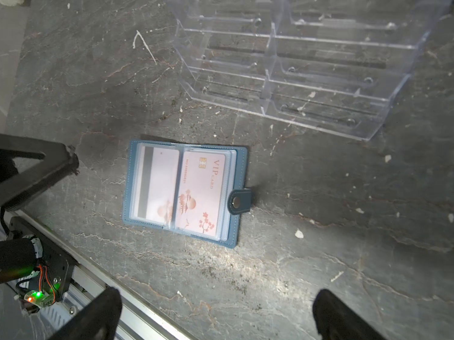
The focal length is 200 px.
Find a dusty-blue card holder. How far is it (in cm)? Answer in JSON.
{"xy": [239, 169], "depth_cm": 21.9}
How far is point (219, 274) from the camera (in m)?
0.231
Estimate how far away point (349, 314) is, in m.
0.073
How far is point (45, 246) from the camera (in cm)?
35.0
